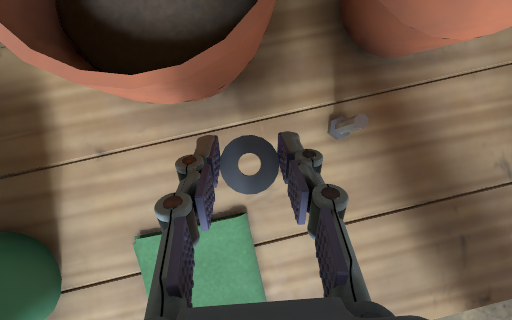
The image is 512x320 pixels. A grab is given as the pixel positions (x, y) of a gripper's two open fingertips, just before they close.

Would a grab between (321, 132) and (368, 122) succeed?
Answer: Yes

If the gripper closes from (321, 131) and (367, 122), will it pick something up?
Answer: Yes

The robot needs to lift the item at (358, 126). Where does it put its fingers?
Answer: [[337, 109], [347, 145]]

